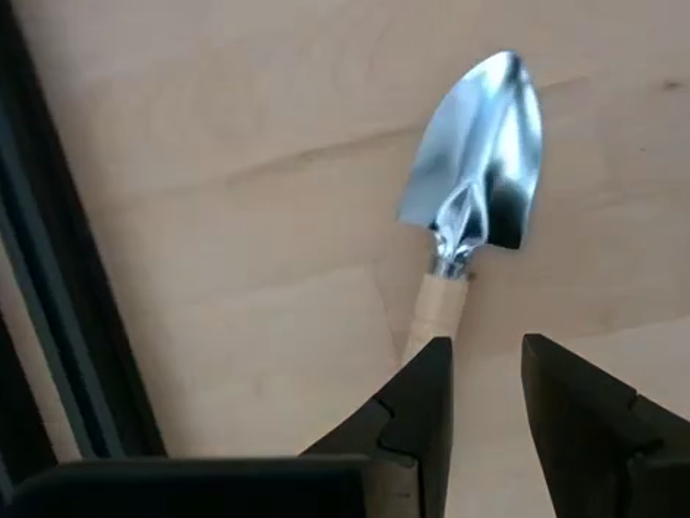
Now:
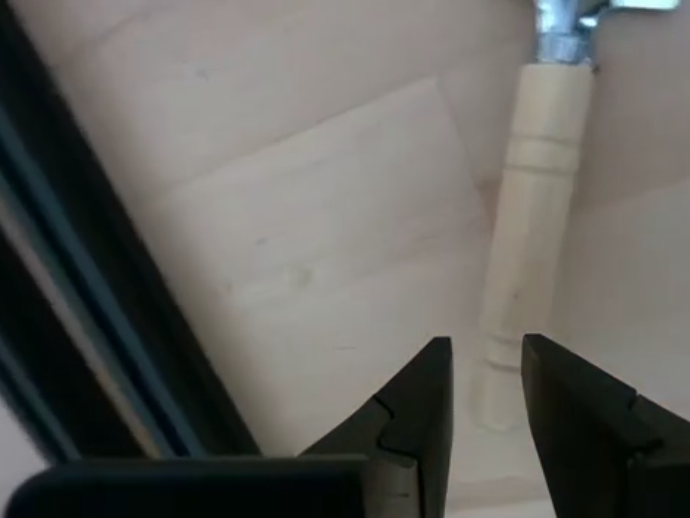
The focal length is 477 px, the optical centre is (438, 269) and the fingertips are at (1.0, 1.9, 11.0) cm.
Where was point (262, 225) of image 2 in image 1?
[229, 345]
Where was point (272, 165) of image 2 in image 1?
[244, 305]
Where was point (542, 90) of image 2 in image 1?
[435, 293]
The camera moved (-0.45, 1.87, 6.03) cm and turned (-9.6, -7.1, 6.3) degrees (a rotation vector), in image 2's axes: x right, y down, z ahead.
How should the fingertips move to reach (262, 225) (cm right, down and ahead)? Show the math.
Match in image 1: (229, 345)
Lens distortion: small
Corrected for the turn = (229, 345) rotated by (9.6, 7.1, -6.3) degrees = (303, 281)
Disparity in y = 281 - 225 = 56 px
Pixels from centre = 281 - 269 = 12 px
Depth = (focal length × move down - pixels from centre × move ahead) / disparity = (477 × 1.87 - 12 × 6.03) / 56 = (891.99 - 72.36) / 56 = 819.63 / 56 = 14.6 cm
Right of the camera = (x - centre x) × depth / focal length = (262 - 438) × 14.6 / 477 = -5.4 cm
Down from the camera = (y - centre y) × depth / focal length = (225 - 269) × 14.6 / 477 = -1.3 cm
Offset = (right, down, depth) - fingertips = (-5.4, -1.3, 14.6) - (1.0, 1.9, 11.0) = (-6.4, -3.2, 3.6) cm
Between the fingers? no
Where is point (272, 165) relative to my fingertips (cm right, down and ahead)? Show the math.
Match in image 1: (244, 305)
Lens distortion: small
Corrected for the turn = (244, 305) rotated by (9.6, 7.1, -6.3) degrees = (311, 242)
Disparity in y = 242 - 165 = 77 px
Pixels from centre = 242 - 269 = -27 px
Depth = (focal length × move down - pixels from centre × move ahead) / disparity = (477 × 1.87 - (-27) × 6.03) / 77 = (891.99 - (-162.81)) / 77 = 1054.8 / 77 = 13.7 cm
Right of the camera = (x - centre x) × depth / focal length = (272 - 438) × 13.7 / 477 = -4.8 cm
Down from the camera = (y - centre y) × depth / focal length = (165 - 269) × 13.7 / 477 = -3.0 cm
Offset = (right, down, depth) - fingertips = (-4.8, -3.0, 13.7) - (1.0, 1.9, 11.0) = (-5.8, -4.9, 2.7) cm
Between the fingers? no
